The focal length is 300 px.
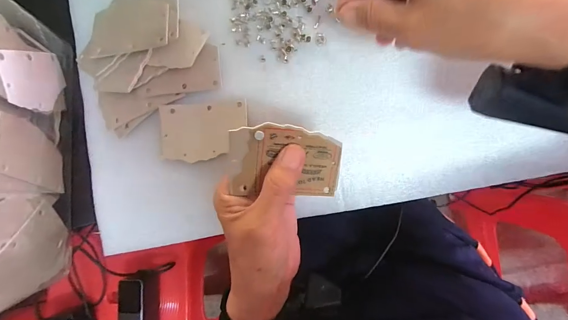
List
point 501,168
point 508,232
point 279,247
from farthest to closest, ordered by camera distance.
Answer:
point 508,232 → point 501,168 → point 279,247

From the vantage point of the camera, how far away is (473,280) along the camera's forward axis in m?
0.361

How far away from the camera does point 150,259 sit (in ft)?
2.072

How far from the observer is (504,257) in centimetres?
95.0

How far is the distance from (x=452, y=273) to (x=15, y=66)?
19.28 inches

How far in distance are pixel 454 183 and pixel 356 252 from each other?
162mm

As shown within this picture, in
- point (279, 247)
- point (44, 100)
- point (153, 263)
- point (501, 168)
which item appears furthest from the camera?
point (153, 263)

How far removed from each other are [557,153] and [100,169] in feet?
1.369

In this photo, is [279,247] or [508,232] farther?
[508,232]

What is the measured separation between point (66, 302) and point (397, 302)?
0.682m

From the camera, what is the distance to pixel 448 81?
0.262m

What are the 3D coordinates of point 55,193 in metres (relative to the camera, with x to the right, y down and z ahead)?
(-0.233, 0.035, 0.309)

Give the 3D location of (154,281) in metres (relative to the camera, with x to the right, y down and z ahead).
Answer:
(-0.242, 0.227, 0.566)

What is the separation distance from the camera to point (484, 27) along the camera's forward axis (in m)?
0.163

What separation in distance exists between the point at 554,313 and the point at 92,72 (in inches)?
49.64

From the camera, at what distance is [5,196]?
24.6 centimetres

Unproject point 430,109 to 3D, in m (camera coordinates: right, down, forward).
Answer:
(0.129, -0.044, 0.266)

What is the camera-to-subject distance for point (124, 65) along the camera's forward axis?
293 mm

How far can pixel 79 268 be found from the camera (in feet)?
1.907

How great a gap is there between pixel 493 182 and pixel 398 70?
0.127 metres

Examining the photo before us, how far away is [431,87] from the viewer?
10.42 inches
